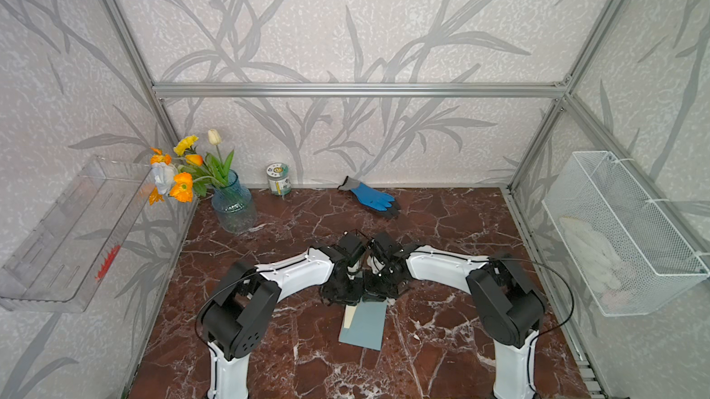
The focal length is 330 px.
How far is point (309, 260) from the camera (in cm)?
63.6
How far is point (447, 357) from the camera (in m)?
0.851
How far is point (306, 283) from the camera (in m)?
0.614
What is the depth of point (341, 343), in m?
0.871
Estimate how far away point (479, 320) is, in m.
0.559
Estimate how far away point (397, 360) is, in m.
0.844
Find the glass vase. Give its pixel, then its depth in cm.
(232, 204), 101.8 cm
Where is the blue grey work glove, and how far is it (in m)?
(367, 195), 1.176 m
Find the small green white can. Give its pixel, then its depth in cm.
(279, 181), 115.8 cm
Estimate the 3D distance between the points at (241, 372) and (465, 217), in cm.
87.4
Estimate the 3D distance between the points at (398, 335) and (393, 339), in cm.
1.8
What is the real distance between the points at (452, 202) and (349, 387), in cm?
71.1
